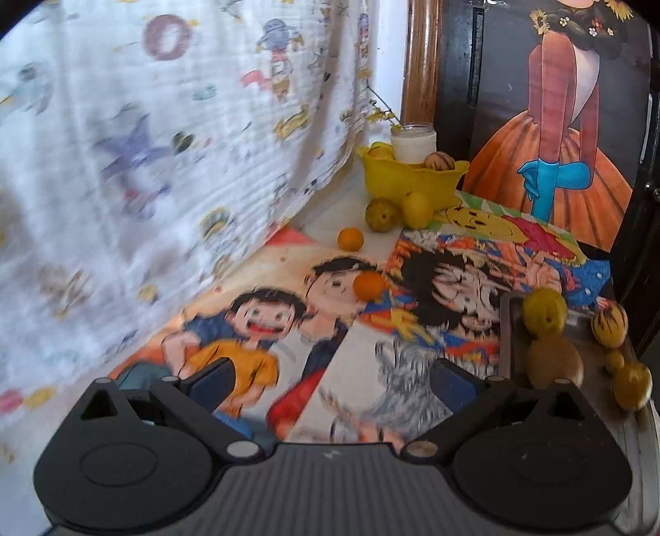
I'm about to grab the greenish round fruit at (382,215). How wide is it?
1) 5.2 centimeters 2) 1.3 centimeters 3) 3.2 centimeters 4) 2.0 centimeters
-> 1
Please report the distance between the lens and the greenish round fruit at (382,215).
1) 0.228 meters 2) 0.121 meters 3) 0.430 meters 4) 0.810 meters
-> 3
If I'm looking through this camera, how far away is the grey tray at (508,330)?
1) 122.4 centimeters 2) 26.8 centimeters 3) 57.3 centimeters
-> 2
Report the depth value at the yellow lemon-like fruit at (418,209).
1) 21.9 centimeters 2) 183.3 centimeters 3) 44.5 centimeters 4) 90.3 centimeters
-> 3
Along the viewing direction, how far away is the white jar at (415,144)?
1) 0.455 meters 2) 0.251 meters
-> 1
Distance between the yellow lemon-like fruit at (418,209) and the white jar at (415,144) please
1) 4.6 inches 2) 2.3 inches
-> 1
